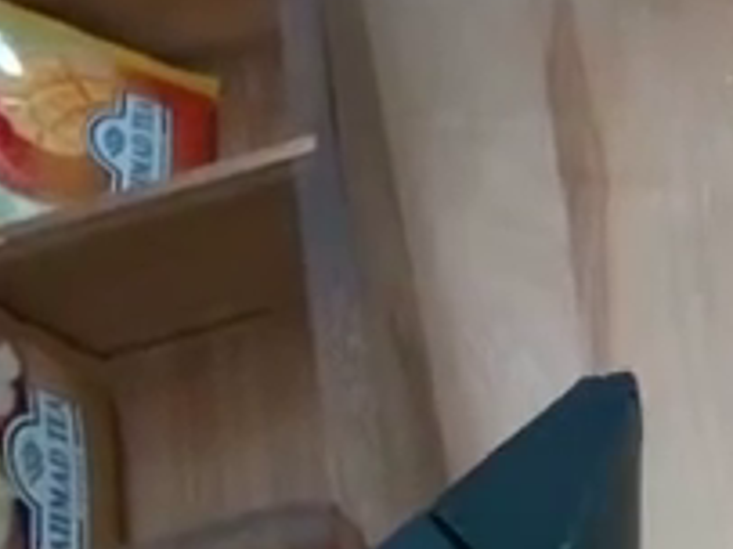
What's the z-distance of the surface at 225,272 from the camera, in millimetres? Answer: 226
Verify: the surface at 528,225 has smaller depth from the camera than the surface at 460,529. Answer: No.
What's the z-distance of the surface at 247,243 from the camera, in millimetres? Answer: 220
